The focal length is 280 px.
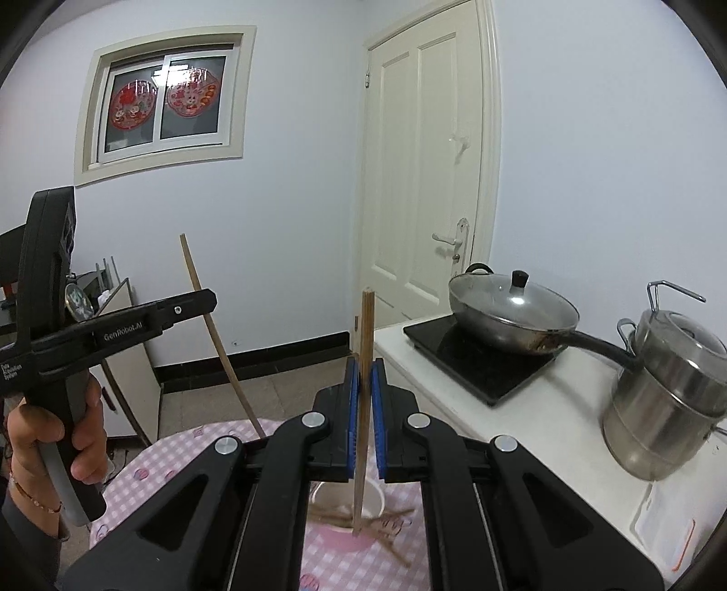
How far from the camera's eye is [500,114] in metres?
0.699

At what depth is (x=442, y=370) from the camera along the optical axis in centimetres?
55.0

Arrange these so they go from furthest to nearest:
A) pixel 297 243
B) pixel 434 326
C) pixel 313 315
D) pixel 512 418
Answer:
pixel 313 315
pixel 297 243
pixel 434 326
pixel 512 418

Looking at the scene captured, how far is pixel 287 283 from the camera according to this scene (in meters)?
1.659

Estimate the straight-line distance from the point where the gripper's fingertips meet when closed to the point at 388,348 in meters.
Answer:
0.504

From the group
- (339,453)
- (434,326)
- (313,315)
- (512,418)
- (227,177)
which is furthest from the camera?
(313,315)

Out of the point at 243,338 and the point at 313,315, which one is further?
the point at 313,315

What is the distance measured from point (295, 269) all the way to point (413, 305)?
74.9 centimetres

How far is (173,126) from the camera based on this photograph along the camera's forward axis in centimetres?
107.3

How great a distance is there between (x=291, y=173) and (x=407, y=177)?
660 millimetres

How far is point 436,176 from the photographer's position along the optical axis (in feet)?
3.410

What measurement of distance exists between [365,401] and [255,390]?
63.24 inches

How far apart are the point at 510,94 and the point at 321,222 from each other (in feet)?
4.058

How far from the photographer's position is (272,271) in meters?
1.587

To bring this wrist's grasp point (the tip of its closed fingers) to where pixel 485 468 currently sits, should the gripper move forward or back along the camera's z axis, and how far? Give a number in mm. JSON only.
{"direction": "back", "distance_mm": 68}

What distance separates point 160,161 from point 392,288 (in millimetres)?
1447

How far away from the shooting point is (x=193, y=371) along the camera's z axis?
1514 millimetres

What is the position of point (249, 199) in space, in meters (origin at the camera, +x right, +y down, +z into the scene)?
(-0.611, -0.527, 1.378)

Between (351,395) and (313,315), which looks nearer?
(351,395)

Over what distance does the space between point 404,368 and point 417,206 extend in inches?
32.91

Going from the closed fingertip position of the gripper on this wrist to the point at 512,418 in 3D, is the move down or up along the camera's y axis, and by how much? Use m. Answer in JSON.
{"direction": "down", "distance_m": 0.180}

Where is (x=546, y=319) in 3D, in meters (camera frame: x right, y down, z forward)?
(0.379, 0.048, 0.489)

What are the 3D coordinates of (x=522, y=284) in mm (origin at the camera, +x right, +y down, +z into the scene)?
(353, -26, 547)

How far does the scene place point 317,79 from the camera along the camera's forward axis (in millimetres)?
1263

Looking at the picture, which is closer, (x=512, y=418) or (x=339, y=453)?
(x=339, y=453)

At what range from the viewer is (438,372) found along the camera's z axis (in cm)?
54.6

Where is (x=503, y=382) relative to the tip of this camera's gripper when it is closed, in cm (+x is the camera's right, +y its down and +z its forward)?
(25.5, 11.9, 31.9)
